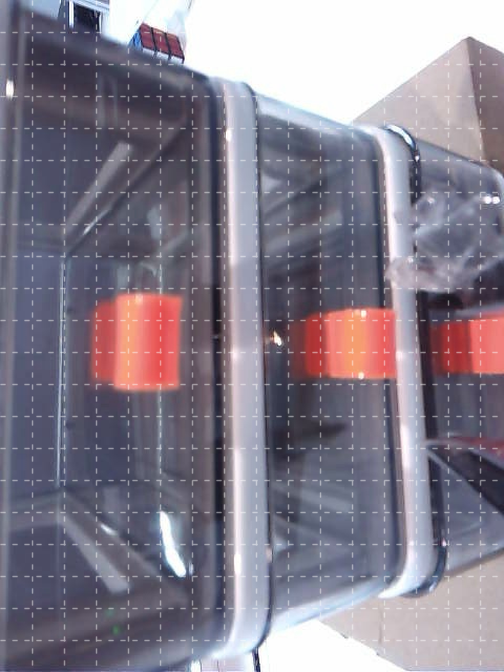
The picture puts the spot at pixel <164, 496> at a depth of 10 cm.
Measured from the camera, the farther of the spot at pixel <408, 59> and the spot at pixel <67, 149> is the spot at pixel <408, 59>.
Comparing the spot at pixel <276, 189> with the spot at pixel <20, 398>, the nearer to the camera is the spot at pixel <20, 398>.
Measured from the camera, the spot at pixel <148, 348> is 9 cm away.
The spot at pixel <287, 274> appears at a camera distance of 12 cm.
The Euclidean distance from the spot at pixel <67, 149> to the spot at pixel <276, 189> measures 5 cm.
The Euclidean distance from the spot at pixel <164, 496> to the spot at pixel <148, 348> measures 3 cm.
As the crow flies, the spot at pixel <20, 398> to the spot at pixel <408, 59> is 33 cm.
